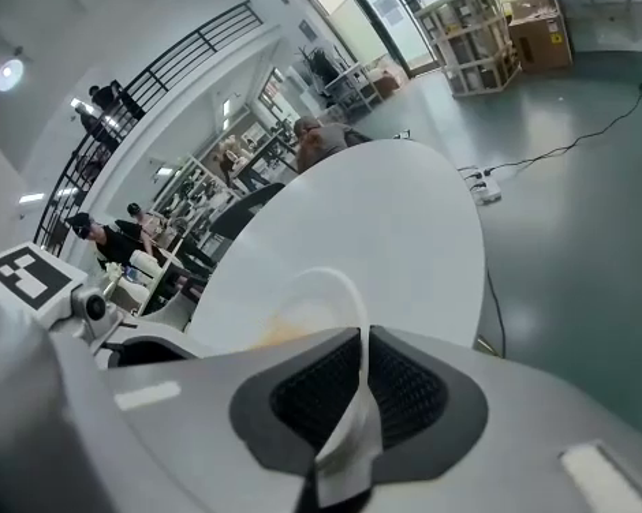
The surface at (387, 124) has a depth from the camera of 83.2 in.
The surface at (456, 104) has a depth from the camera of 52.8 in.
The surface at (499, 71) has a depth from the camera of 35.0 in.
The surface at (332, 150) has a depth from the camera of 40.0 in.
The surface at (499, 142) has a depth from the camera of 32.6 in.
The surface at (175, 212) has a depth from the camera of 167.1 in.
